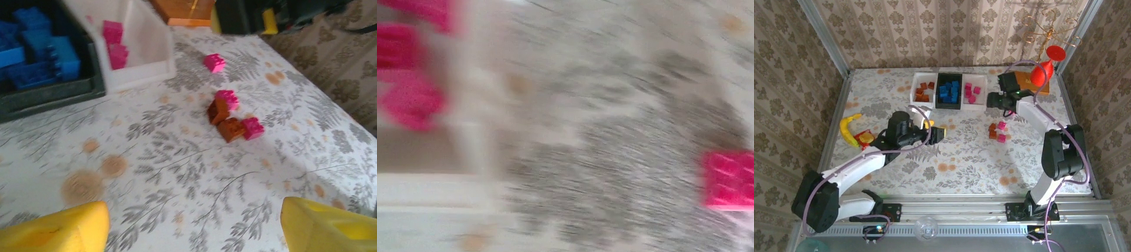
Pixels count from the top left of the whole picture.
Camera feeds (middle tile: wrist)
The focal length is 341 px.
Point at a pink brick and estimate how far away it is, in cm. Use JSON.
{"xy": [736, 179], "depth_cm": 18.5}
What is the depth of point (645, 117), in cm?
21.7
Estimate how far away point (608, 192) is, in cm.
21.2
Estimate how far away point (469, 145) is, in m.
0.225
